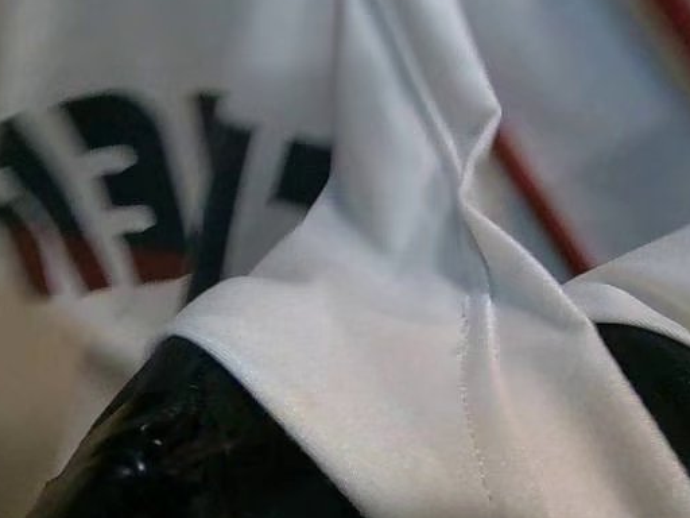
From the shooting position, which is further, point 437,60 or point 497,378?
point 437,60

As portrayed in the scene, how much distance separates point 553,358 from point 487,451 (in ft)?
0.052

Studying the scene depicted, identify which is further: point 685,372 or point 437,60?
point 437,60

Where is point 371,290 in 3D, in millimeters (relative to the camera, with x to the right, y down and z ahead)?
(4, 5, 85)

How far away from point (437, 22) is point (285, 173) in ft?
0.205

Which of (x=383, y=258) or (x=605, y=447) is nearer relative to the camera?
(x=605, y=447)

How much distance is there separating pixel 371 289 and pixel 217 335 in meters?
0.030

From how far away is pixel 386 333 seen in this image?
7.4cm

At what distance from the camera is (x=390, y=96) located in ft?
0.331

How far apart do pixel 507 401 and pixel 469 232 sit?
0.033 m

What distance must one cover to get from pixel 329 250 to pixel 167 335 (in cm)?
3.8

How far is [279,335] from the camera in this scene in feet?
0.213

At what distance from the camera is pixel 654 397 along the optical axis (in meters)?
0.063

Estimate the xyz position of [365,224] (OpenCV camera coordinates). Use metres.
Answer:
(0.004, -0.006, 0.099)

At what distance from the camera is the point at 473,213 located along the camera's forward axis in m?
0.087

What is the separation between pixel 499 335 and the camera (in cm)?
7.5

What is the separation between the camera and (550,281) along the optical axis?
0.076 m

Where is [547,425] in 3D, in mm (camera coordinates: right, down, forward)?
(24, 19, 63)

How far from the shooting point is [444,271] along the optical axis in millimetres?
90

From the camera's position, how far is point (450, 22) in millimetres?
96

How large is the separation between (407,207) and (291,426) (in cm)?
5.0
